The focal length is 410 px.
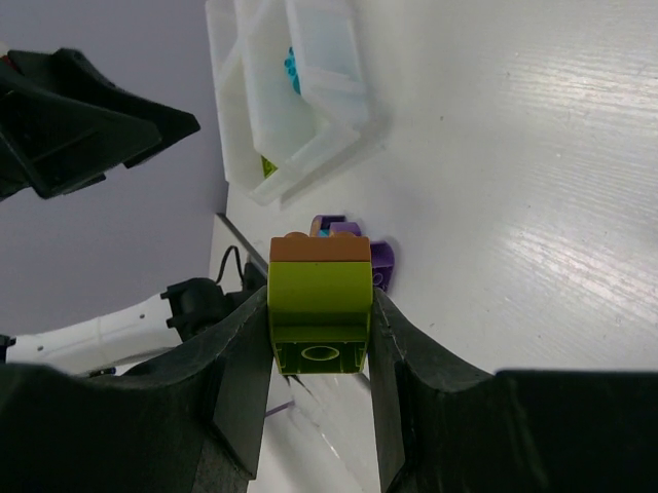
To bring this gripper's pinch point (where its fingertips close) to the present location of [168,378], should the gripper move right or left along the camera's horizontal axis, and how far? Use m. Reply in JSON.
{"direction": "left", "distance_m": 0.023}

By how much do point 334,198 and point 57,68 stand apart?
0.29 m

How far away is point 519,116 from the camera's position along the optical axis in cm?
28.0

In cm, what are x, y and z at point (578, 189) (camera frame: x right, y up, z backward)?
(15.1, 3.4, -25.0)

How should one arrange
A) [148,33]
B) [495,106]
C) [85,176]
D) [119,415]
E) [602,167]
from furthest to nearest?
[148,33] → [495,106] → [85,176] → [602,167] → [119,415]

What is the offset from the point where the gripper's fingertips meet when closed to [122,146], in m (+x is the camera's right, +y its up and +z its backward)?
(-0.134, 0.082, -0.111)

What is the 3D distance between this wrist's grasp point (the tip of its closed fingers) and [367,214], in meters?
0.29

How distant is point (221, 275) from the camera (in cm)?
75.5

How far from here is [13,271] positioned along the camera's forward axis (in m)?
0.70

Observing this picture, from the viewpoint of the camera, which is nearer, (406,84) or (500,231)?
(500,231)

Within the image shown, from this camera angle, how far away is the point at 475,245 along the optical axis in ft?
1.04

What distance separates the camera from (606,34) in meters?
0.23

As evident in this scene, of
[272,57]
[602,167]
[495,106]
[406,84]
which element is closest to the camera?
[602,167]

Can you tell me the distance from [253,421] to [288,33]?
1.518 ft

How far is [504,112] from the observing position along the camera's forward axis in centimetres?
29.0

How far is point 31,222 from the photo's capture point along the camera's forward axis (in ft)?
2.23

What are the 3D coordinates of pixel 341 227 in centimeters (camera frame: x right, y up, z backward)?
(0.6, 1.8, -43.2)

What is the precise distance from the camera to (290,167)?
479 mm

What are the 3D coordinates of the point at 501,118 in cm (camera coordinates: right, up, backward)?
(12.0, 9.1, -29.2)

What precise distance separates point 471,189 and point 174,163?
0.61 meters

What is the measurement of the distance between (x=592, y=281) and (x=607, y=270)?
11 millimetres

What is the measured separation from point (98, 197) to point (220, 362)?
0.76 meters

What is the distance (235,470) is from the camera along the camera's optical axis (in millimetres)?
89

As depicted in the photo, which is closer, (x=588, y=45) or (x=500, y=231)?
(x=588, y=45)

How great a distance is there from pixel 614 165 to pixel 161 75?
69.5 cm

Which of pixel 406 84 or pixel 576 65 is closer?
pixel 576 65

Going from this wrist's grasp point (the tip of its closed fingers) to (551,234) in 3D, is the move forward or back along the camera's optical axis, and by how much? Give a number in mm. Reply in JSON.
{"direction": "forward", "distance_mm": 116}
